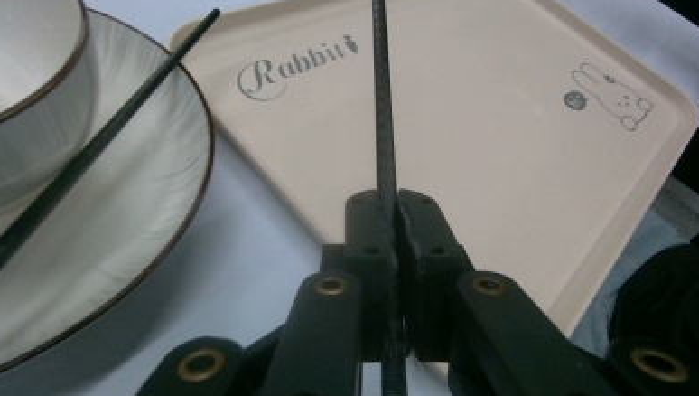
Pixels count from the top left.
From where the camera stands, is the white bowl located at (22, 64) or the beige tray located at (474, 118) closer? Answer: The white bowl
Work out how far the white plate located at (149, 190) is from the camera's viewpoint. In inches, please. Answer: Approximately 6.8 in
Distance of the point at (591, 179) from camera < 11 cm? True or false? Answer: False
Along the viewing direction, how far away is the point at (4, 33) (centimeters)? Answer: Approximately 14.7 cm
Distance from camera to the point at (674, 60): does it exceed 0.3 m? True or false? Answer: True
